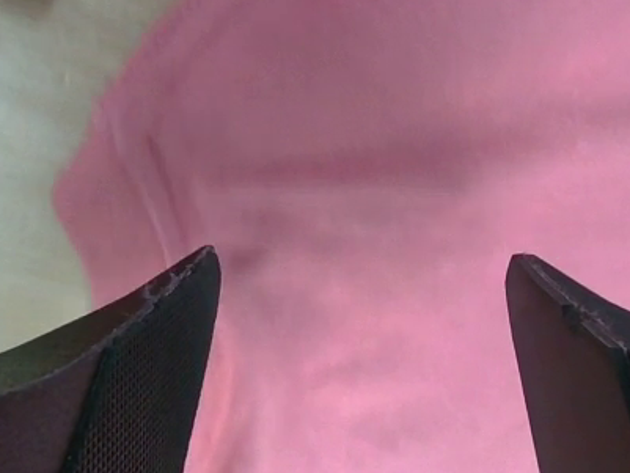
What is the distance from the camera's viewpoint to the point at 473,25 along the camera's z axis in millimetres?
151

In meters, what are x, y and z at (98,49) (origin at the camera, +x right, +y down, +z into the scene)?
(-0.049, -0.043, 0.142)

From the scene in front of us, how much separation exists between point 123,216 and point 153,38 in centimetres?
4.5

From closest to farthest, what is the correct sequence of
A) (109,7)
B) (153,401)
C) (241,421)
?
(153,401)
(109,7)
(241,421)

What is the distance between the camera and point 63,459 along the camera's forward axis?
7.9 centimetres

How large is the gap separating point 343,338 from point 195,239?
5.4 cm

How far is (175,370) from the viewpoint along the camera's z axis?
12.0cm

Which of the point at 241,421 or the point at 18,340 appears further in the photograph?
the point at 241,421

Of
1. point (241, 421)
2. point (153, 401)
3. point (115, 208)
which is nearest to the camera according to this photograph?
point (153, 401)

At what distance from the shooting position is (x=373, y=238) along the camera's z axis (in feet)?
0.568

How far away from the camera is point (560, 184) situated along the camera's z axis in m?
0.174

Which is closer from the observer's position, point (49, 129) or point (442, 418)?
point (49, 129)

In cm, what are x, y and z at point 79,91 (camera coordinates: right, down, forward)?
(-5.4, -3.4, 14.6)

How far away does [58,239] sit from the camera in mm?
161

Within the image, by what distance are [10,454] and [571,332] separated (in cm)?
8.0

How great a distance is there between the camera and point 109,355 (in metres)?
0.091

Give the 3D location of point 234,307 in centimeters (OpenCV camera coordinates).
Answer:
(-2.2, 1.9, 17.6)

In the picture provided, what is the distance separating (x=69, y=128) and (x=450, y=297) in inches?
4.47

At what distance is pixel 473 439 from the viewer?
0.695 ft

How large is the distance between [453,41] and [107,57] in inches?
3.28

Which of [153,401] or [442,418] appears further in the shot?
[442,418]

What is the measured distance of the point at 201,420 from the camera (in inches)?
7.53

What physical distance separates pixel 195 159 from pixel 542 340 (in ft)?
0.302
